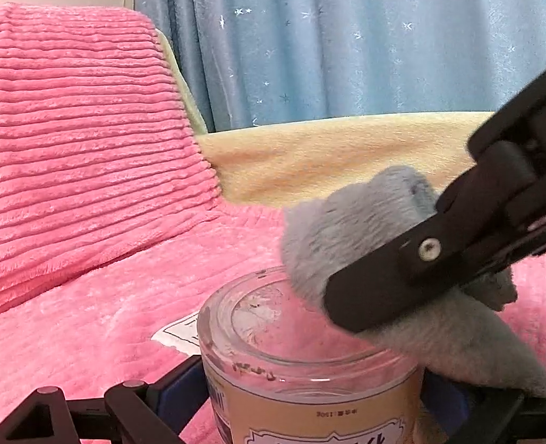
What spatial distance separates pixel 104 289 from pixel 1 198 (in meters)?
0.165

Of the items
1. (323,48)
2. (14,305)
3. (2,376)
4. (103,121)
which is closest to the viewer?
(2,376)

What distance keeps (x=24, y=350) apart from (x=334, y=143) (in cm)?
46.3

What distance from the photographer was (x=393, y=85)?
0.641m

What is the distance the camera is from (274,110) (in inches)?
31.64

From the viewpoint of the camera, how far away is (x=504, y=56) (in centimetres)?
51.1

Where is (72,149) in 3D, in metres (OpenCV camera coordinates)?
(-0.266, -0.101, 0.469)

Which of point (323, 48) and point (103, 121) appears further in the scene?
point (323, 48)

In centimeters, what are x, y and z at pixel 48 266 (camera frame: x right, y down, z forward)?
(-26.4, 4.3, 40.6)

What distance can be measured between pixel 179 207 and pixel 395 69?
430 mm

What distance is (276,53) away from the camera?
0.770 metres

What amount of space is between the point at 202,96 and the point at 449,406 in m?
0.775

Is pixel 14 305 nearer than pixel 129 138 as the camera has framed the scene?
Yes

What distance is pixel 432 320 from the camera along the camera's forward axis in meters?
0.089

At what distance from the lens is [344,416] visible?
0.090 metres

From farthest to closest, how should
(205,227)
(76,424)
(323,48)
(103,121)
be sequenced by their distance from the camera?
1. (323,48)
2. (205,227)
3. (103,121)
4. (76,424)

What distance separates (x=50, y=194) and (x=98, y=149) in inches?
4.13

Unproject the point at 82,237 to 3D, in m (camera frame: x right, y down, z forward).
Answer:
(-0.241, 0.013, 0.459)

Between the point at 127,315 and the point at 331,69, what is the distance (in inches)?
22.15

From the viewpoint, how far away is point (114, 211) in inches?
20.16

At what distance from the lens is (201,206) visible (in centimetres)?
64.8

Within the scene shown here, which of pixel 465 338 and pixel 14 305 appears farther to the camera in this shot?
pixel 14 305

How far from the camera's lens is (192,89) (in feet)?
2.534
